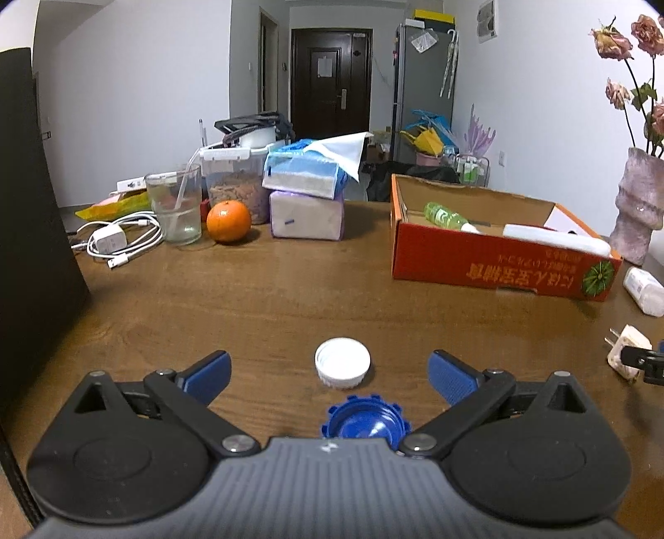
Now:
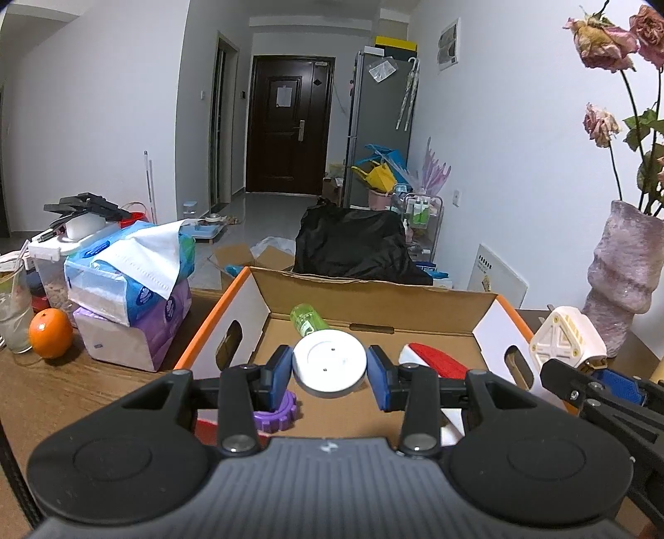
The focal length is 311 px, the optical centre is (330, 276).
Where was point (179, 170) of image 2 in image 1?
hidden
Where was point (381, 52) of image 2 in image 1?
[421, 24]
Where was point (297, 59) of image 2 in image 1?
[335, 31]
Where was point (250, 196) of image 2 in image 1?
hidden
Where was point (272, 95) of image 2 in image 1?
[313, 66]
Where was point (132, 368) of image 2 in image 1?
[319, 239]
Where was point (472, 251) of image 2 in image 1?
hidden
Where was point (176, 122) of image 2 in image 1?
[230, 91]
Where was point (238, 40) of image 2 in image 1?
[276, 14]
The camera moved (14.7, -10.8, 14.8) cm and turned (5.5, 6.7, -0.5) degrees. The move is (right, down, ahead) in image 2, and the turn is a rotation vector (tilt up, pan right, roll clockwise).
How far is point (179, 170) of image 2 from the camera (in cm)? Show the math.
In image 1: hidden, so can't triangulate
Estimated depth ≈ 226.8 cm
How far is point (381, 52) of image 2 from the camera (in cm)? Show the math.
In image 1: (421, 24)
Lens distortion: too large to triangulate
Estimated depth ≈ 218.2 cm
